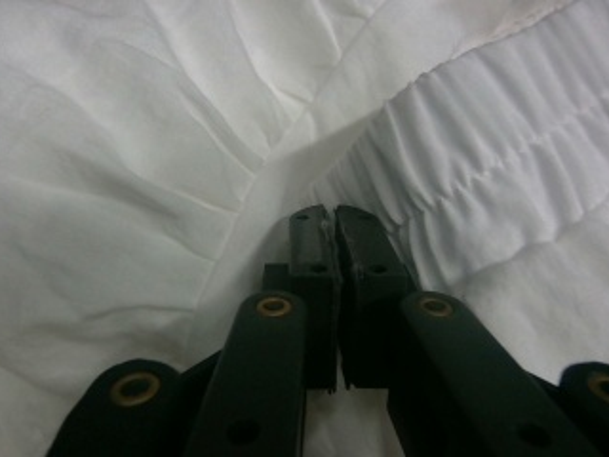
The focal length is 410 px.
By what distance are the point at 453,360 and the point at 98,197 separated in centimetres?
10.3

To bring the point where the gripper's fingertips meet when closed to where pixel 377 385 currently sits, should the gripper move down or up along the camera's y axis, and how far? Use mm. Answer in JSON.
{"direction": "down", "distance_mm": 24}

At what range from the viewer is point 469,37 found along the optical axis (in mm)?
198

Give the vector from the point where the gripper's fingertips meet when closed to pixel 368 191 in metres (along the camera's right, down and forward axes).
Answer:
(0.014, -0.019, 0.018)

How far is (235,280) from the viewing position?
4.68 inches

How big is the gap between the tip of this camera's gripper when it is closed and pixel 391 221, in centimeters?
2.7

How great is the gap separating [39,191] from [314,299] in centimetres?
8.5

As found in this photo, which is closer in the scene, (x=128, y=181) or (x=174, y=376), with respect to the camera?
(x=174, y=376)

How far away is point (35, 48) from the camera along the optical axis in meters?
0.148

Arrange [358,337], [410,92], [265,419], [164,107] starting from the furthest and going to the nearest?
[164,107] > [410,92] > [358,337] > [265,419]

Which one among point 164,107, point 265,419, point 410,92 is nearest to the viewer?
point 265,419

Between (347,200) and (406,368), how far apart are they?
7.3 cm

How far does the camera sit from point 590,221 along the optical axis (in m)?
0.167

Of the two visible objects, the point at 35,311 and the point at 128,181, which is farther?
the point at 128,181

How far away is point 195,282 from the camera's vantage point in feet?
0.384

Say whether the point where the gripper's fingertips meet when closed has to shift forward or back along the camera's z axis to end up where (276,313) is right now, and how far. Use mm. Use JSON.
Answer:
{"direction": "back", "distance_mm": 42}

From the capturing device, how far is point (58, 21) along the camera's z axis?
6.12 inches

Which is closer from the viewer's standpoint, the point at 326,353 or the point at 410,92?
the point at 326,353

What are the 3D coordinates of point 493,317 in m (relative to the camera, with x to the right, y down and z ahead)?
(0.054, 0.025, 0.119)

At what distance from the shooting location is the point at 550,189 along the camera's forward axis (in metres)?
0.151

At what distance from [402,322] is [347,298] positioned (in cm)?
1.6

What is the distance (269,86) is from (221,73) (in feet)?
0.064

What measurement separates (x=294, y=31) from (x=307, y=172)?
7.1 cm

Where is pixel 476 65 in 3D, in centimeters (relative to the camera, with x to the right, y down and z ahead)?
(5.6, -5.3, 13.7)

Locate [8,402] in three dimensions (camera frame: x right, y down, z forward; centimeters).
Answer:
(-6.7, 4.0, 9.1)

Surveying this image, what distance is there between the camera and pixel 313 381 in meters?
0.083

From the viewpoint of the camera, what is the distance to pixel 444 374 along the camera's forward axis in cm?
5.9
